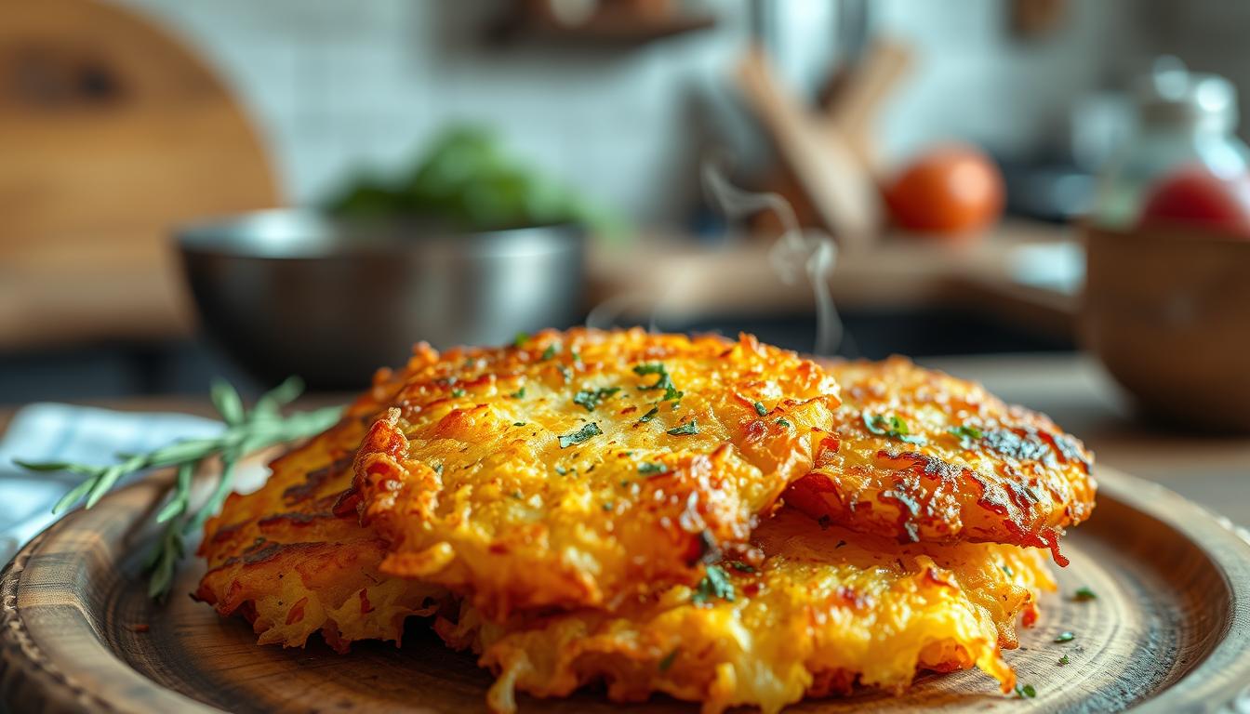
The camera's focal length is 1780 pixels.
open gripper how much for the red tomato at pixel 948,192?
7.7 cm, roughly.
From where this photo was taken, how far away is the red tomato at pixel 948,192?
About 115.8 cm from the camera.
